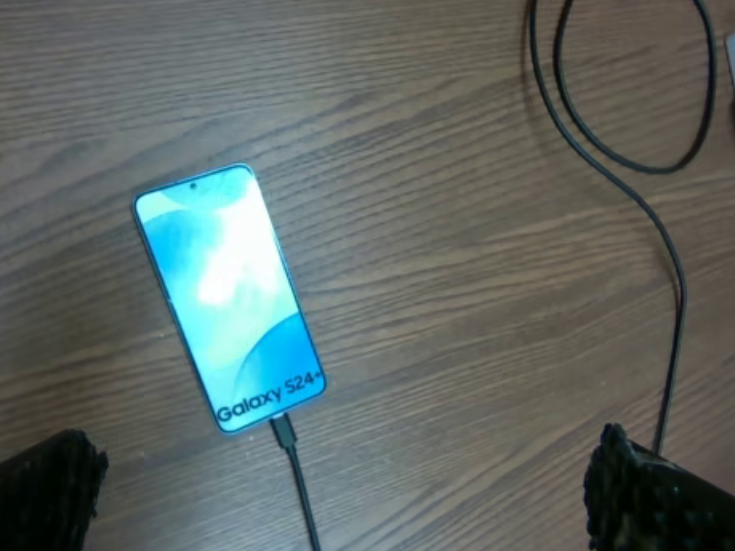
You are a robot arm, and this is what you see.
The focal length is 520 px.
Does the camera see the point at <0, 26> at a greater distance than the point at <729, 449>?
No.
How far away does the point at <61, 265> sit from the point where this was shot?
0.295 m.
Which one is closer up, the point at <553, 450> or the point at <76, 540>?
The point at <76, 540>.
